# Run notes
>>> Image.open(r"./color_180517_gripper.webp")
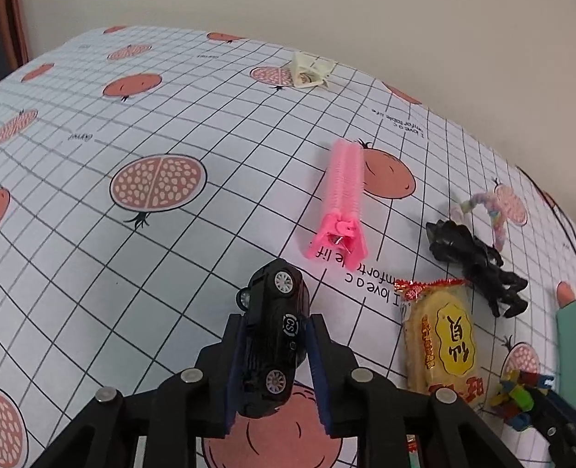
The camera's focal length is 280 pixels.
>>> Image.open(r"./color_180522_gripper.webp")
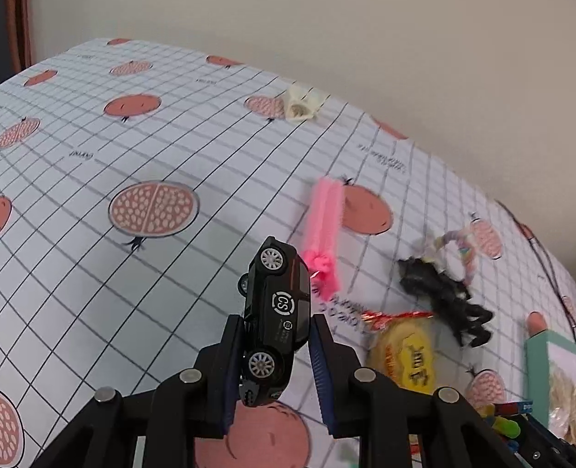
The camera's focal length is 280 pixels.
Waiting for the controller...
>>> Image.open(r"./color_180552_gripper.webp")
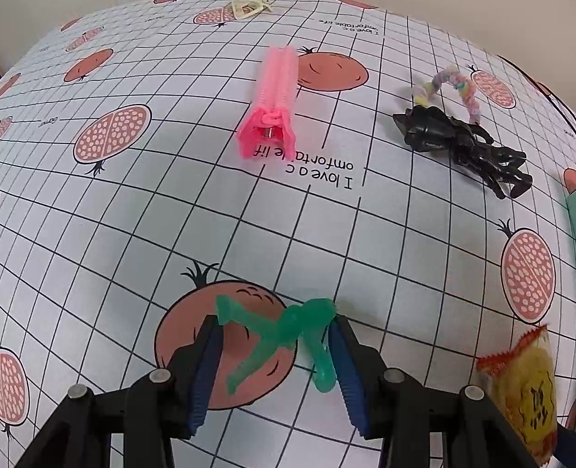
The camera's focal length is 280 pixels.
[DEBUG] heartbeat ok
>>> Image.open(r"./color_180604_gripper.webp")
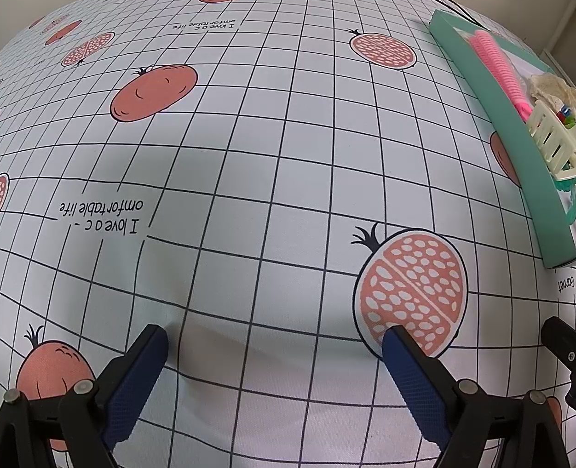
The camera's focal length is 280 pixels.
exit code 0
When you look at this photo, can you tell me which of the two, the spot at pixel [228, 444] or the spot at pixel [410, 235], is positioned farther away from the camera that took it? The spot at pixel [410, 235]
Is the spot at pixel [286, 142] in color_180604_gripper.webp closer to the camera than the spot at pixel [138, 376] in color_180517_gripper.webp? No
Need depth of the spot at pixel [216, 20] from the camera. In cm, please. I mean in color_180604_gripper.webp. 22.1 cm
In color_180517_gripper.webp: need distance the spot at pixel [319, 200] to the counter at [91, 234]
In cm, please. 16.1 cm
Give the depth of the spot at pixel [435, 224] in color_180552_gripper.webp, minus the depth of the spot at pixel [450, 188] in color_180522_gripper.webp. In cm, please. -19.4 cm
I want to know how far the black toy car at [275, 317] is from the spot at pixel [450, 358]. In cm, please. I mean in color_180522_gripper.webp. 17.5 cm
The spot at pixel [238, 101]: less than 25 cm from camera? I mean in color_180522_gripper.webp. No
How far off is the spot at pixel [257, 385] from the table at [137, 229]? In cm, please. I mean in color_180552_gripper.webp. 10.8 cm
